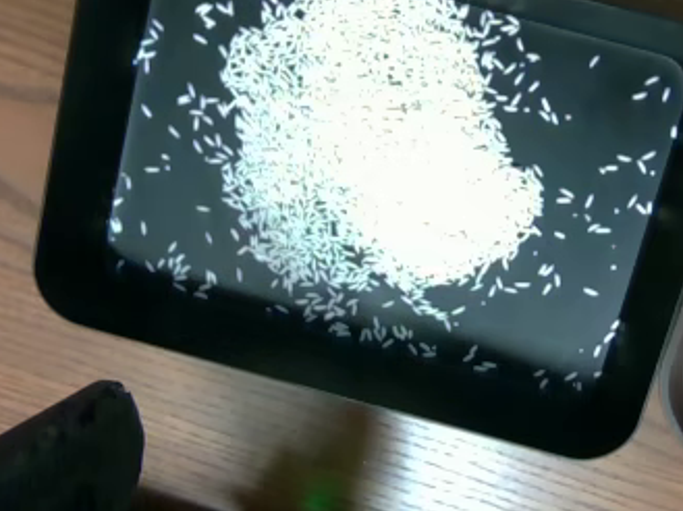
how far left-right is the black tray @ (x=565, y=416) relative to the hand right: 6.2 cm
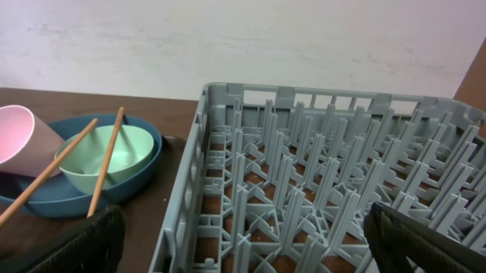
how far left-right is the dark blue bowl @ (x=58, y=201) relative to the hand left: 18.7 cm
